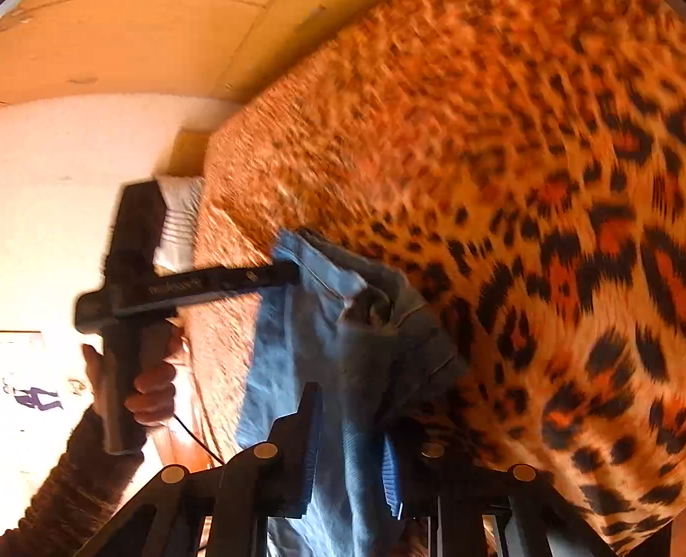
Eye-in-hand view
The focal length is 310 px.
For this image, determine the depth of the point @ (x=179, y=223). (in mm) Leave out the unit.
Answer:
1210
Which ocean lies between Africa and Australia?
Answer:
The Indian Ocean lies between Africa and Australia.
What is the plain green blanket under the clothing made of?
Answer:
The blanket isn't plain green; it has an orange and black leopard print.
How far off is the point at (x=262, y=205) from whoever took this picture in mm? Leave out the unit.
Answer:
365
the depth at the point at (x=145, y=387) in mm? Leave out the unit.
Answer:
164
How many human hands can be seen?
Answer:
One.
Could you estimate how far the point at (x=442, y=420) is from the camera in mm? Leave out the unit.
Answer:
123
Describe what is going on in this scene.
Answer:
A piece of blue denim clothing lies on a surface covered in animal-print fabric, with the dark jaws of a gripper reaching toward it. A hand at the left holds another black device whose arm reaches to the denim. A pale wall and some wood can be seen in the background.
